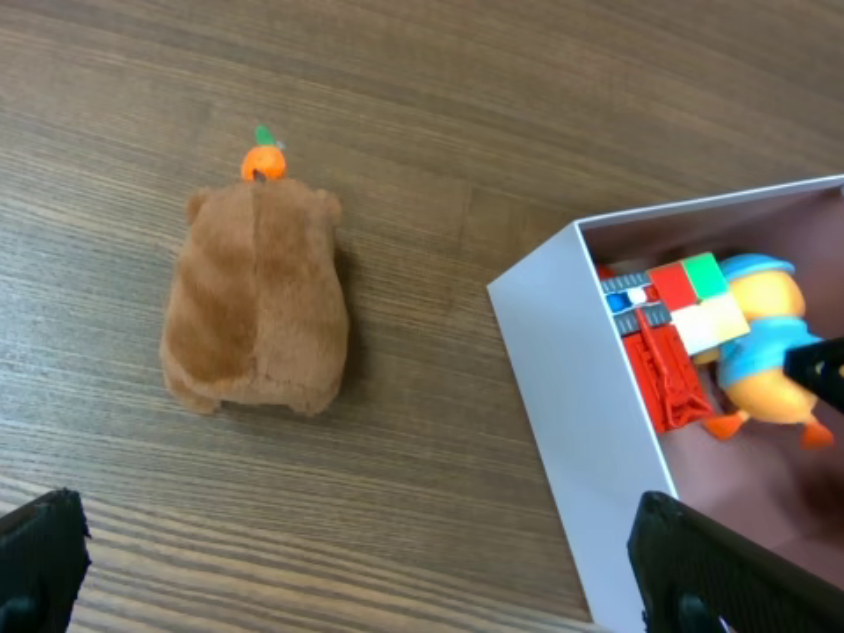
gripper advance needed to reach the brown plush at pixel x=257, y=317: 12.3 cm.
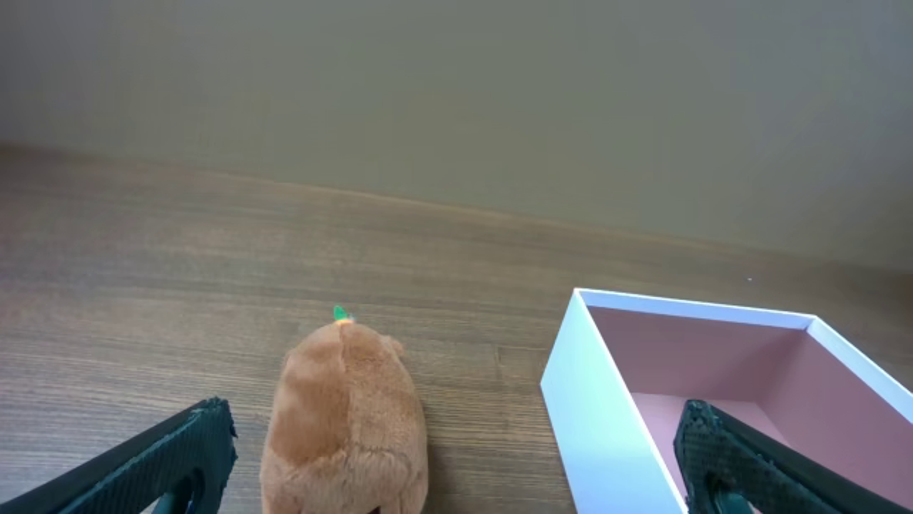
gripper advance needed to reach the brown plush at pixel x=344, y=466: 7.3 cm.
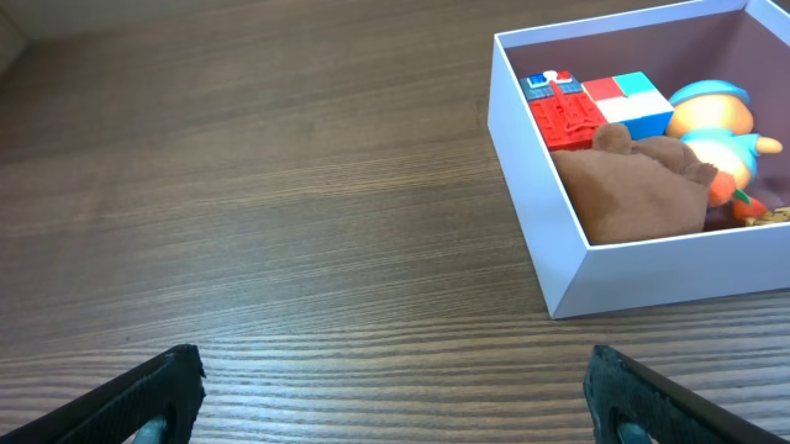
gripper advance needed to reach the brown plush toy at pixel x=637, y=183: 14.1 cm.
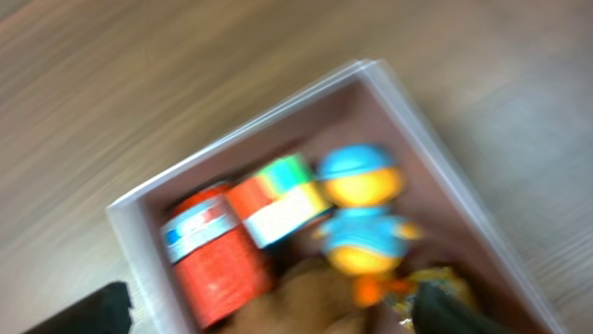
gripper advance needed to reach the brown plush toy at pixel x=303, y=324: 7.1 cm.
